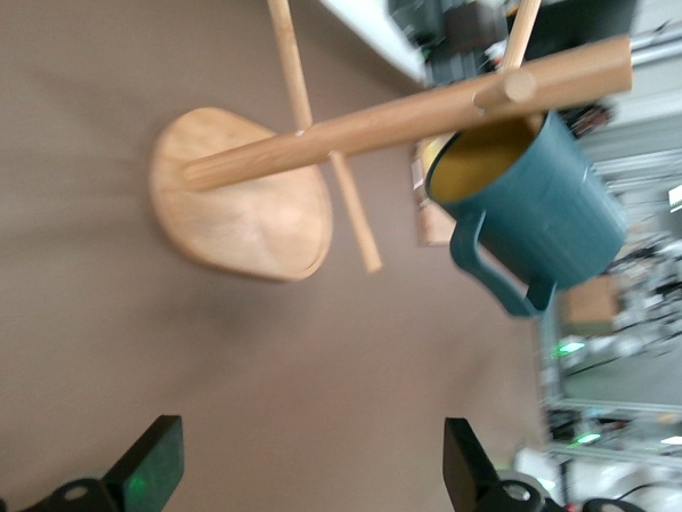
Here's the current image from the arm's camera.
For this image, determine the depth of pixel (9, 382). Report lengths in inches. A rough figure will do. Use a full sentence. In camera coordinates, pixel (9, 382) has a depth of 9 in.
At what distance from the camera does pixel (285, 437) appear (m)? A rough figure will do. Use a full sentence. In camera coordinates, pixel (285, 437) has a depth of 0.41 m.
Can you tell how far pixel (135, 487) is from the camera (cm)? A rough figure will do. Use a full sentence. Pixel (135, 487) lies at roughly 12 cm from the camera.
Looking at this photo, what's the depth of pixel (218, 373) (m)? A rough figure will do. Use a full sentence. The range from the camera to pixel (218, 373) is 0.35 m.
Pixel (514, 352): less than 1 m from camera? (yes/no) No
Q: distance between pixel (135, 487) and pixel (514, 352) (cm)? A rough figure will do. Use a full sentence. From pixel (135, 487) to pixel (514, 352) it is 150 cm.
